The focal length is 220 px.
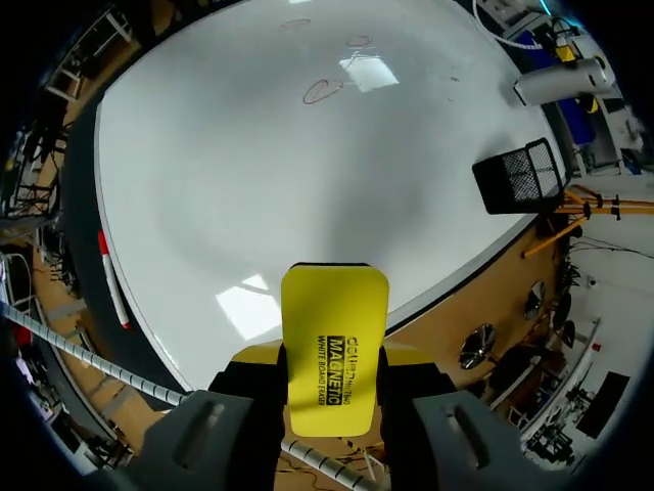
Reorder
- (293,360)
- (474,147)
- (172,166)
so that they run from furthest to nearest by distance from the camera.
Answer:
1. (474,147)
2. (172,166)
3. (293,360)

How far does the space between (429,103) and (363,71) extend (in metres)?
0.094

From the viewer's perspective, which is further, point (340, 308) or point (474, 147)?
point (474, 147)

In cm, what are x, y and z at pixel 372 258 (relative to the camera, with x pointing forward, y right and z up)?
(22.0, 4.1, -0.8)

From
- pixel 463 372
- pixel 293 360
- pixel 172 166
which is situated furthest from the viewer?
pixel 463 372

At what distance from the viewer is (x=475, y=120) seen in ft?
0.714

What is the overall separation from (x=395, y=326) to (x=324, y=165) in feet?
0.640

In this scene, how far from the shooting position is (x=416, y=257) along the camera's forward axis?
0.225 meters

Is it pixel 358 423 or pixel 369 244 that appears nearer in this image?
pixel 358 423

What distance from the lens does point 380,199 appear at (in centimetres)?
21.5

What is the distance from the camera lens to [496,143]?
8.84 inches

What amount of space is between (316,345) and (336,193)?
0.157 m

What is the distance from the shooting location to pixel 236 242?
202 mm

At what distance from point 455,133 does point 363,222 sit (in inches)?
6.99

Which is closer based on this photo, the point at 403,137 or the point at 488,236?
the point at 403,137

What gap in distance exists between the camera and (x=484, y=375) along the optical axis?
4.109 ft

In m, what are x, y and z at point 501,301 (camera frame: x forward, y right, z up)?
(1.159, 1.201, -0.362)

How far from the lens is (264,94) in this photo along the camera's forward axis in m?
0.189

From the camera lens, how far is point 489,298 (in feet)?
3.735

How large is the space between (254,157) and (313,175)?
0.064 metres

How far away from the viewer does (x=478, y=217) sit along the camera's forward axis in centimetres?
23.1

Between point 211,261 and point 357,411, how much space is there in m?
0.194

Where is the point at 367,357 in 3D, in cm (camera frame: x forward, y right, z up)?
(8.5, 1.5, -4.7)
